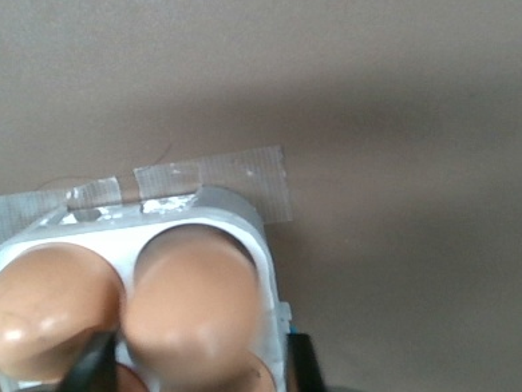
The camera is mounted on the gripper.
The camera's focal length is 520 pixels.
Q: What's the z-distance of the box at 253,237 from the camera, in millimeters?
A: It's roughly 168 millimeters from the lens.
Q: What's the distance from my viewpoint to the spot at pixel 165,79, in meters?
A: It's roughly 0.188 meters from the lens.
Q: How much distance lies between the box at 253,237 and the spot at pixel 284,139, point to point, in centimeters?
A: Just about 4.6 centimeters.
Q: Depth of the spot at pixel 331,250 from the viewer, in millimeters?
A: Estimated at 210 millimeters.
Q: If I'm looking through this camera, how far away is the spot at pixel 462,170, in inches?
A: The spot at pixel 462,170 sits about 7.9 inches away.
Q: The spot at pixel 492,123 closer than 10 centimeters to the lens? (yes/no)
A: No.
